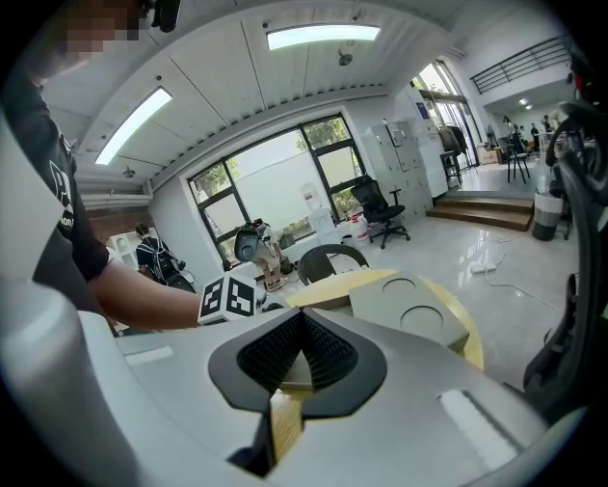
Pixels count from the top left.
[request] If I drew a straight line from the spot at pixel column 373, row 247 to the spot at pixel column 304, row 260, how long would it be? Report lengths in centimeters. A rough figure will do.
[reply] 155 cm.
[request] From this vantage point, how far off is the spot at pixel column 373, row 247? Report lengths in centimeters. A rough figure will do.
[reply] 217 cm.
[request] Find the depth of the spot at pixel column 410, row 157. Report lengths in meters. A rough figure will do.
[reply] 2.04 m.
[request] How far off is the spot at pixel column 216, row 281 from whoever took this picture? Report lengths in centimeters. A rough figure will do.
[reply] 20 cm.
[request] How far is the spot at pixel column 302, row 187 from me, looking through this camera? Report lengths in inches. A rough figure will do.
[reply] 90 in.
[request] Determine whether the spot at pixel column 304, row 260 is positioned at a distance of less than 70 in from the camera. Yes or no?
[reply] Yes.
